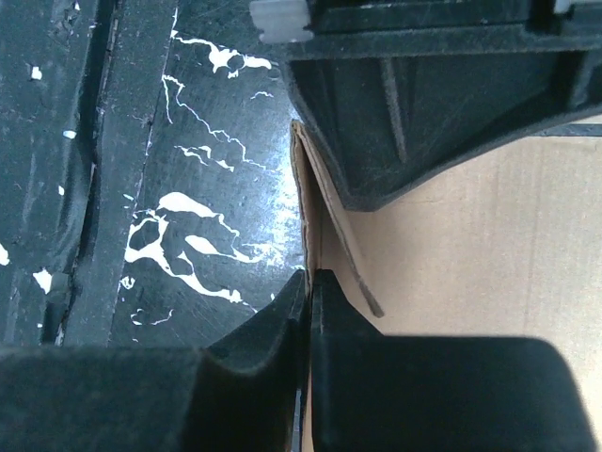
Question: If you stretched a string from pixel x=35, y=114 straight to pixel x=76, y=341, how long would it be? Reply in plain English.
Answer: I get 4.5 inches.

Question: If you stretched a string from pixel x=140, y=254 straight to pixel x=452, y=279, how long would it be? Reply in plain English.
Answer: I get 5.4 inches.

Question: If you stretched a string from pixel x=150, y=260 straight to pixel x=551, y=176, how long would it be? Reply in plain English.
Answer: I get 6.8 inches.

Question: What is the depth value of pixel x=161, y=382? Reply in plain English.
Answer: 1.3 inches from the camera.

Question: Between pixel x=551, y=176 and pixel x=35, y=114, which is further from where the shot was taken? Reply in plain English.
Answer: Pixel x=35, y=114 is further away.

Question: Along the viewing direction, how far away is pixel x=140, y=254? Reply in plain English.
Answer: About 7.6 inches from the camera.

